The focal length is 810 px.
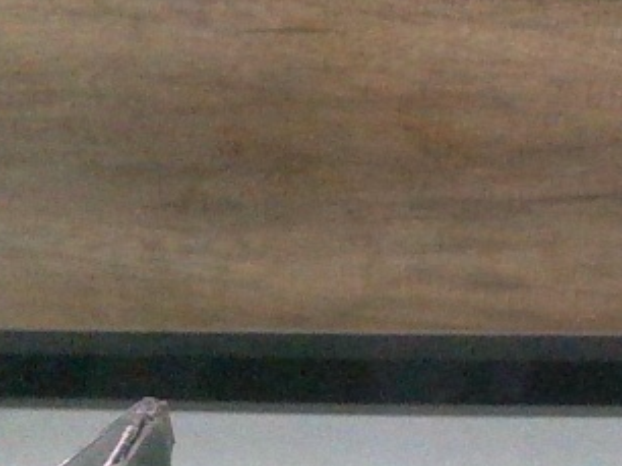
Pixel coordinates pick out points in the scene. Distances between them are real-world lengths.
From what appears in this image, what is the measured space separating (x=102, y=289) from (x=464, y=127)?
0.366 metres

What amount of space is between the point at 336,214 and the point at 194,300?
0.543 feet

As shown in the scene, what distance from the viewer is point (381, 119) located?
0.641 meters

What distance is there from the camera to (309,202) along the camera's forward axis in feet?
2.265

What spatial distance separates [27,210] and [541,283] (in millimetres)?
452

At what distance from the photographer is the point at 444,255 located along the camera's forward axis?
2.296 ft

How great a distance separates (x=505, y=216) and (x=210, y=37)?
0.275m

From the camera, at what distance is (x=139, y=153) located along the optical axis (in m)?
0.690

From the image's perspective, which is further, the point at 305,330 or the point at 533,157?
the point at 305,330

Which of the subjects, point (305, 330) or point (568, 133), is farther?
point (305, 330)

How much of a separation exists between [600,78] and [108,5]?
372 millimetres

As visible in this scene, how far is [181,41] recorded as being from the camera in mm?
634

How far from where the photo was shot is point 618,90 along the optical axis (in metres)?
0.596

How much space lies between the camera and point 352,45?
24.16 inches

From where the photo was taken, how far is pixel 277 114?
2.144ft

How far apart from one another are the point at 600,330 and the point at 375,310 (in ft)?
0.688

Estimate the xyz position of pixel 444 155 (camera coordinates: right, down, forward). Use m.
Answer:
(0.108, -0.062, 0.648)

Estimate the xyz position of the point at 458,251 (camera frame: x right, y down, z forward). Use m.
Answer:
(0.129, 0.016, 0.695)

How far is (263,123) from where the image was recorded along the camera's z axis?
0.658 meters

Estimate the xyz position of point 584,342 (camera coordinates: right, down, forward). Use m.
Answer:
(0.253, 0.102, 0.723)
